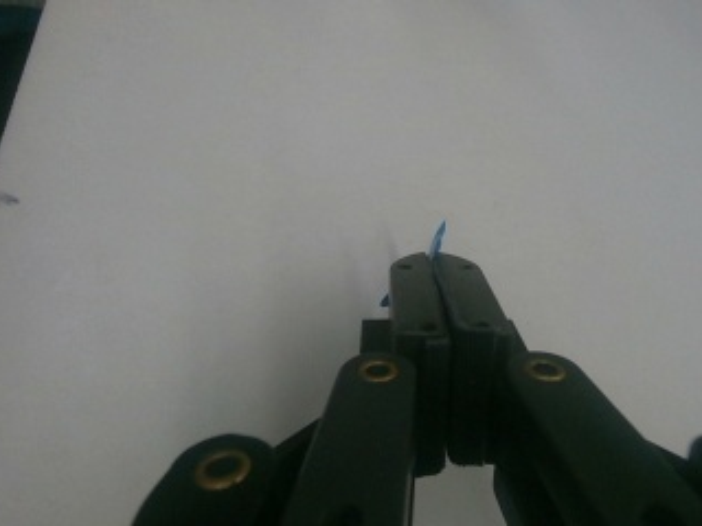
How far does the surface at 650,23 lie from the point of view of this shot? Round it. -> 11 inches
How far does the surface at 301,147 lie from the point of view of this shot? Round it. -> 5 inches
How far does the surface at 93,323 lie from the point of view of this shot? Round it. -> 4 inches
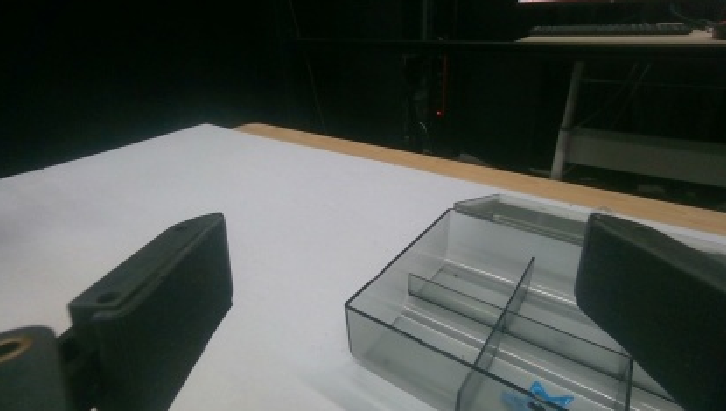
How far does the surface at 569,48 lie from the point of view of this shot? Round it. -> 40 inches
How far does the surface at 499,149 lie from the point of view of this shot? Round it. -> 80 inches
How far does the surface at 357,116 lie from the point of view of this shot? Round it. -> 69 inches
